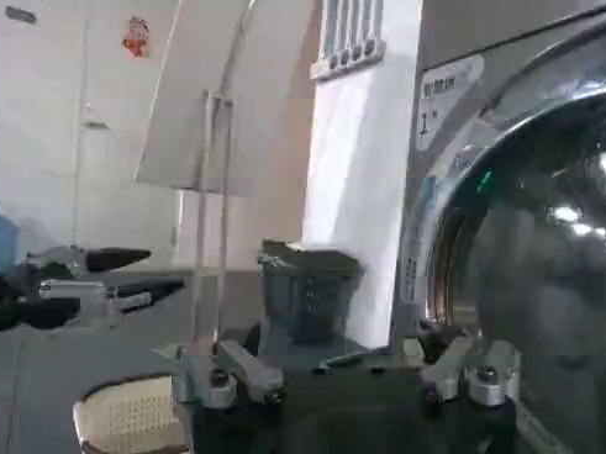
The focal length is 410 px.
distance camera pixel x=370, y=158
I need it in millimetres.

2004 millimetres

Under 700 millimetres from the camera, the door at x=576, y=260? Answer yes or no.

Yes

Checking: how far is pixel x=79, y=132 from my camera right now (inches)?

116 inches

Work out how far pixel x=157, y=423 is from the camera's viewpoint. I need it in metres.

0.94 metres

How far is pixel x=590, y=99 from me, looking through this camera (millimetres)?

415 millimetres

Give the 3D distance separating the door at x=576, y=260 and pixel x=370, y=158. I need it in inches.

62 inches

